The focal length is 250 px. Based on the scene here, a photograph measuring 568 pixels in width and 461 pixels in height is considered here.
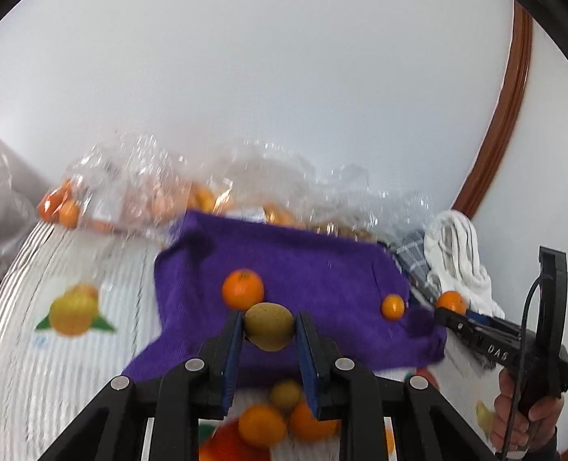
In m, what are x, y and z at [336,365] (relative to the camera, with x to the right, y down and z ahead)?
(0.018, 0.044, 0.073)

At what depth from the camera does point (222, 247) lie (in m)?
0.315

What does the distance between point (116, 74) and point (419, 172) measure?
0.650 metres

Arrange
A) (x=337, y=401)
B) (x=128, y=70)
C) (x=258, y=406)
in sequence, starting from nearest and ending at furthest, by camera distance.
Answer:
(x=337, y=401)
(x=258, y=406)
(x=128, y=70)

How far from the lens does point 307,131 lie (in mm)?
414

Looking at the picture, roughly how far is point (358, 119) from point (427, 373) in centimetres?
43.4

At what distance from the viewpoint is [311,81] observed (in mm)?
361

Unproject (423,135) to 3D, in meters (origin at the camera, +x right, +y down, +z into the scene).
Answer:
(0.319, -0.225, 0.475)

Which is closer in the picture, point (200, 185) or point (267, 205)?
point (200, 185)

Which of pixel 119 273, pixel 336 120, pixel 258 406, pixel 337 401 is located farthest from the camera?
pixel 336 120

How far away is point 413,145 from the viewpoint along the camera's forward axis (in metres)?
0.486

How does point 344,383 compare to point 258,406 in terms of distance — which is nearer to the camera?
point 344,383

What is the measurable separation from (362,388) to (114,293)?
0.779ft

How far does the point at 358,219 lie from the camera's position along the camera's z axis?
40.8cm

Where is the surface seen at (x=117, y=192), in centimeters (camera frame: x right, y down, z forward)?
(-20.2, -5.2, 25.2)

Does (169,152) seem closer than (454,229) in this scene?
Yes

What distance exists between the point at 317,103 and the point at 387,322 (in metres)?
0.364

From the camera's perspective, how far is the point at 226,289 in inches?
9.08

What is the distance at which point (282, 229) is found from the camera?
0.353 metres

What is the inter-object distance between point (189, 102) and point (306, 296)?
0.334 meters

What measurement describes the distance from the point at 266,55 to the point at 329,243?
318 mm

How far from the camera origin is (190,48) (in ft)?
0.917

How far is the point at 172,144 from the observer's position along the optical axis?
0.357 m
